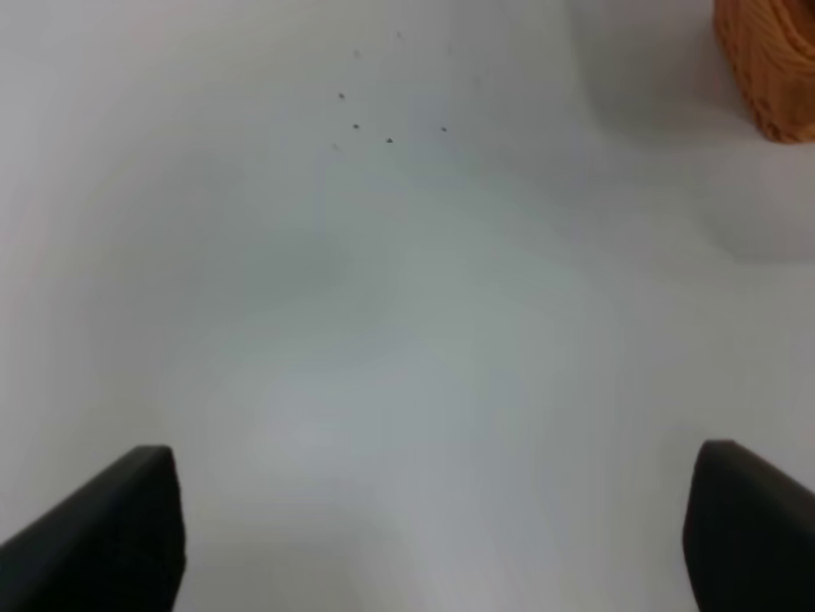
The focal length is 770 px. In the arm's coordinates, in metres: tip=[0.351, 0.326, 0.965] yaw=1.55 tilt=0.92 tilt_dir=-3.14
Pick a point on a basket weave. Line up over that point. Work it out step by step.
Basket weave: pixel (765, 35)
Where the gripper would land: below the image
Gap right in the image: about 0.162 m
Gap up in the image: about 0.261 m
Image right, in the arm's axes = (cos(yaw), sin(yaw)) = (cos(1.55), sin(1.55)) = (0.021, 1.000)
Image up, in the arm's axes = (-sin(yaw), cos(yaw)) = (-1.000, 0.021)
Move = gap right * image right + gap up * image up = 0.162 * (0.021, 1.000) + 0.261 * (-1.000, 0.021) = (-0.258, 0.167) m
Target = tip + move = (0.351, 0.326) + (-0.258, 0.167) = (0.093, 0.493) m
Length of the move = sqrt((-0.258)^2 + 0.167^2) = 0.307 m
Lined up before the move (within 0.02 m)? 0.307 >= 0.02, so no
